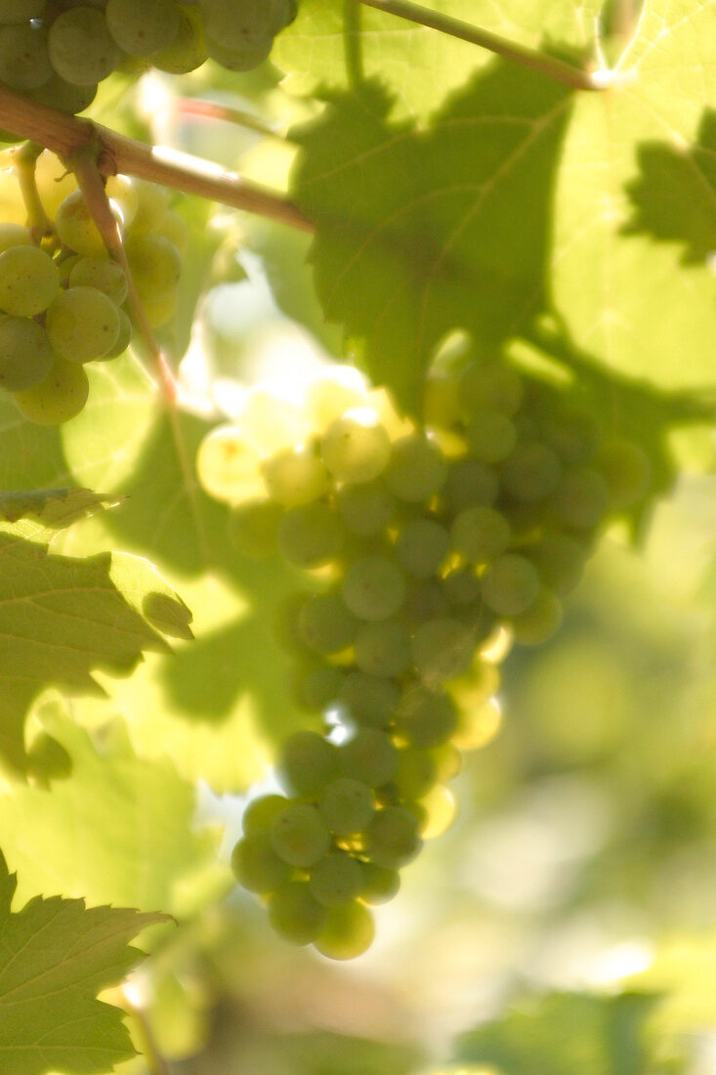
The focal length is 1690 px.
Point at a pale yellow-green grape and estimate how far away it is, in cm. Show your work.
Location: (228, 465)
Endpoints: (212, 430), (244, 498)
Apparent size = √((244 - 212)² + (498 - 430)²) = 75 px
Actual size ≈ 1.7 cm
Distance from the camera = focal length · actual size / apparent size = 1690 · 1.7 / 75 = 38.3 cm
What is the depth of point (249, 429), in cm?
38.5
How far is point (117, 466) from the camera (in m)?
0.41
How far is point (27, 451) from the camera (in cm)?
38.6
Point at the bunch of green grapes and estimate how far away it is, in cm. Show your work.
Location: (400, 608)
Endpoints: (297, 943), (478, 366)
Apparent size = √((478 - 297)² + (943 - 366)²) = 605 px
Actual size ≈ 13.3 cm
Distance from the camera = focal length · actual size / apparent size = 1690 · 13.3 / 605 = 37.2 cm
